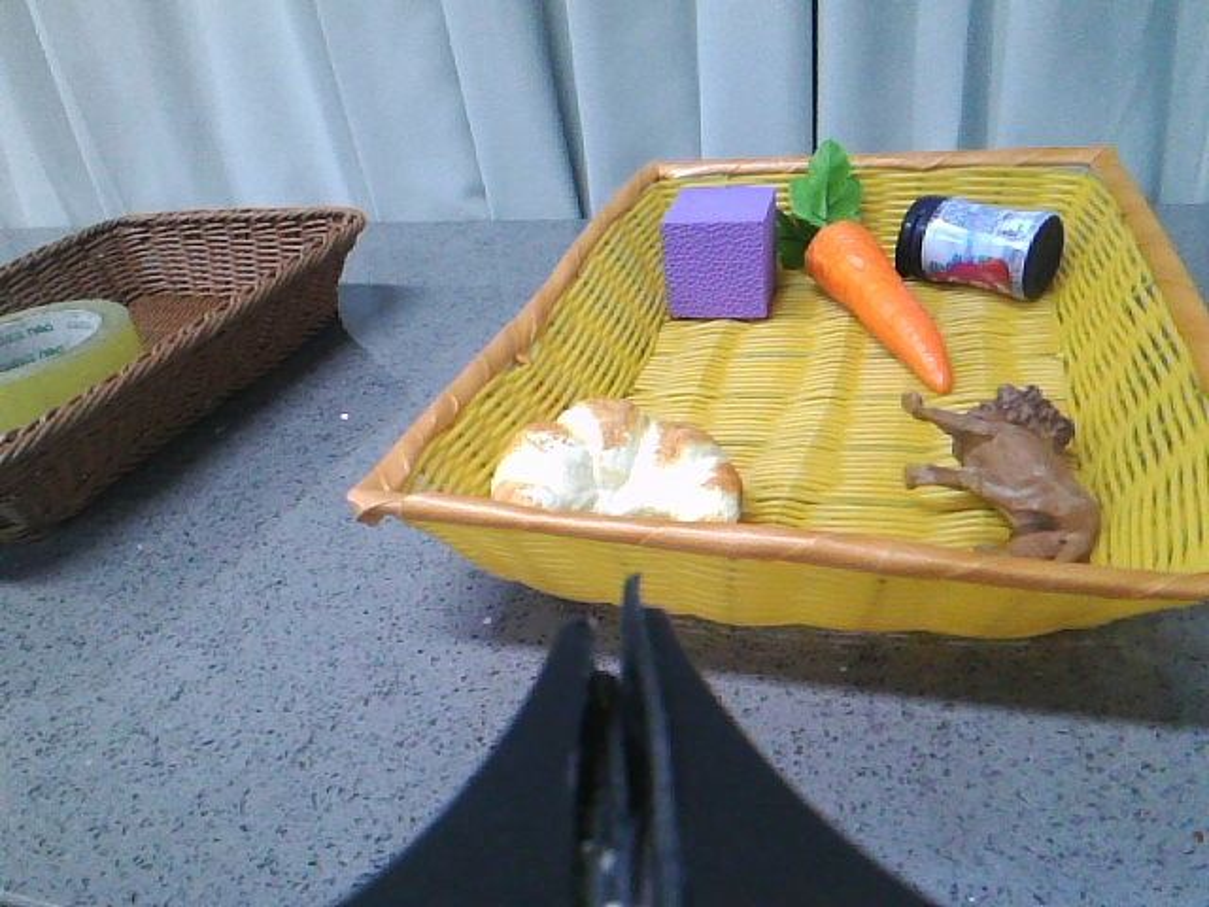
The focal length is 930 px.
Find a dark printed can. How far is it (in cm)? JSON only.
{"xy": [954, 240], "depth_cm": 52.4}
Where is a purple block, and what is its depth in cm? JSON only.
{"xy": [720, 227], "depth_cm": 51.7}
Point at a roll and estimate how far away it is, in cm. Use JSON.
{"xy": [61, 348], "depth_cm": 51.8}
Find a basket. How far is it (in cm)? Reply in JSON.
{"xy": [841, 548], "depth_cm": 27.7}
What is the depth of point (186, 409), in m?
0.52
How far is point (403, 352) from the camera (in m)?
0.60
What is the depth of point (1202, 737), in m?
0.29
